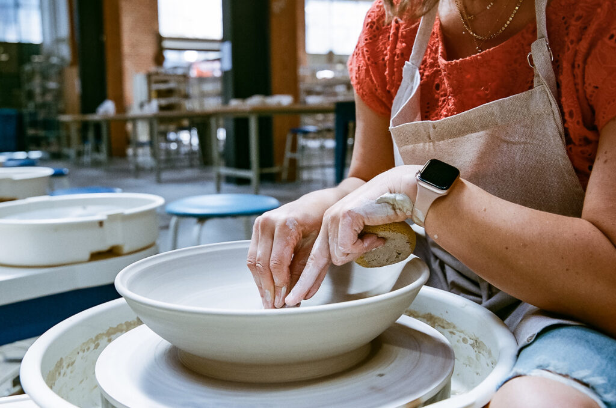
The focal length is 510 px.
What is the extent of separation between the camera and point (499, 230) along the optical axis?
0.60m

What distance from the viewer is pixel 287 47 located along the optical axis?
6.09m

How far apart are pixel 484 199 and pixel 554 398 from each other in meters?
0.25

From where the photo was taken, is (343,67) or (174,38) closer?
(343,67)

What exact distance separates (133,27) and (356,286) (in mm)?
10932

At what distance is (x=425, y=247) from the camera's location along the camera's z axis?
94 centimetres

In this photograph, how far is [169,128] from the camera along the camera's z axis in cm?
887

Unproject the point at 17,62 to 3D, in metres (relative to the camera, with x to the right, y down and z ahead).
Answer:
(-6.31, -3.08, 11.12)

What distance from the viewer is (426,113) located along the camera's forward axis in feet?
3.06

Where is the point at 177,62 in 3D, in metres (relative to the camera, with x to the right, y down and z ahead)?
(-3.00, -3.27, 11.80)

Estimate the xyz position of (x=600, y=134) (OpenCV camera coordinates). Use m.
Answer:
(0.38, -0.09, 0.67)

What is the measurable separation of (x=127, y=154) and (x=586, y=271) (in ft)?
36.5

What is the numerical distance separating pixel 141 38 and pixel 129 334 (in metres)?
11.0

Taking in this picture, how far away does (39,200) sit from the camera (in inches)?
49.5

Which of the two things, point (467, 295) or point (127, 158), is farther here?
point (127, 158)

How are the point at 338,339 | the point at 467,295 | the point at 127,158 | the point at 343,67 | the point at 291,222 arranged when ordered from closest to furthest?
the point at 338,339
the point at 291,222
the point at 467,295
the point at 343,67
the point at 127,158

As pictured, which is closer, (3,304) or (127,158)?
(3,304)

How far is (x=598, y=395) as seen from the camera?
0.48 meters

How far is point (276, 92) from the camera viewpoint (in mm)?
6168

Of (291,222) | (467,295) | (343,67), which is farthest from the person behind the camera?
(343,67)

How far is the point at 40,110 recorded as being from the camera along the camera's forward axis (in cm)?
1087

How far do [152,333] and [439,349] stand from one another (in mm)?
385

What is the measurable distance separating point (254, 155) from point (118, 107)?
6.90 meters
